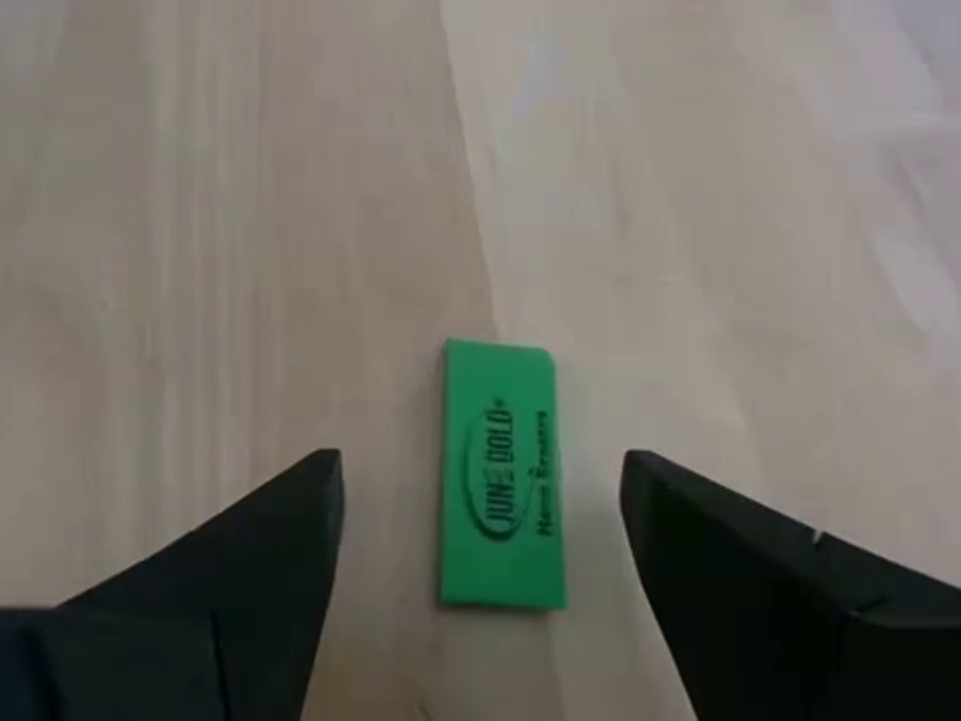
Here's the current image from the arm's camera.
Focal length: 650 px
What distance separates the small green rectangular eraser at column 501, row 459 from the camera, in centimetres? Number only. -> 11.1
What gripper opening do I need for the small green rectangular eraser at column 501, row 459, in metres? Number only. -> 0.020
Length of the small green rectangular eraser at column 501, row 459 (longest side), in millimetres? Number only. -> 46
